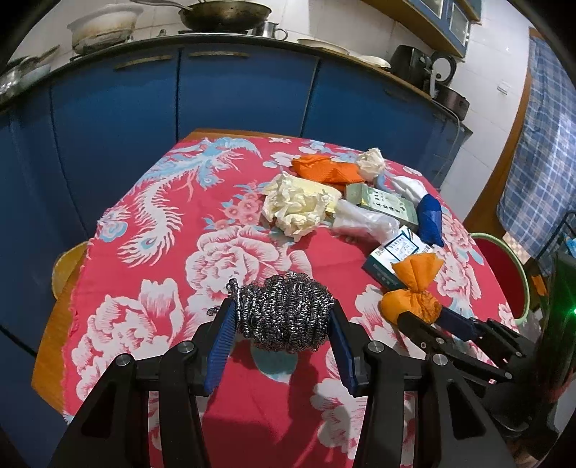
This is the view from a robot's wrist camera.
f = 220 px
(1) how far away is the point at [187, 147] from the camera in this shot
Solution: 35.1 centimeters
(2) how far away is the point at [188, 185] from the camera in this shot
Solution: 26.6 centimeters
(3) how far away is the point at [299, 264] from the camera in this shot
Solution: 20.2 centimeters
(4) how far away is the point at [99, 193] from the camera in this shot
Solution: 47.4 centimeters
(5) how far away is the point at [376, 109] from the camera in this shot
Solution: 66.4 centimeters
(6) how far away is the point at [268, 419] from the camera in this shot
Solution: 10.8 centimeters
